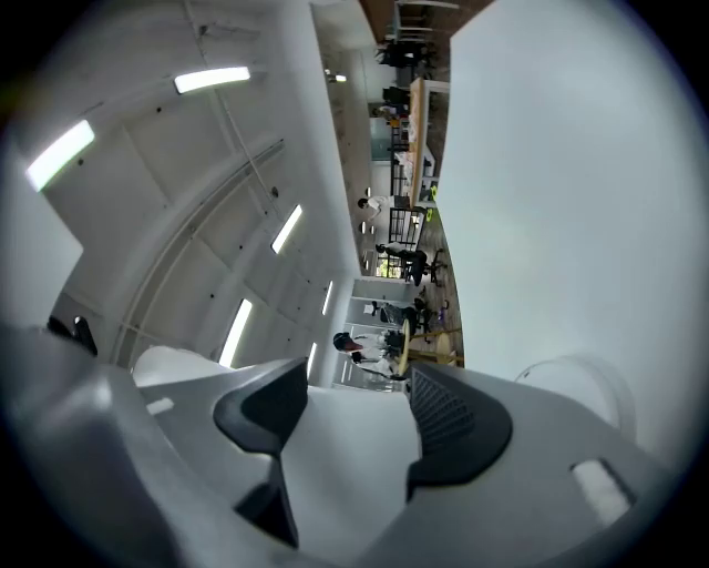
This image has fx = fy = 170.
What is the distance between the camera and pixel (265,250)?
314.8 centimetres.
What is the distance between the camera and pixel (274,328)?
366.0 centimetres.
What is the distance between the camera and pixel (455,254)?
40.2 centimetres.
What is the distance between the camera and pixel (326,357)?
496.2 centimetres.
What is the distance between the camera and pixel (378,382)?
454.1 centimetres.
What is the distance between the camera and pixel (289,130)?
251.9 centimetres.
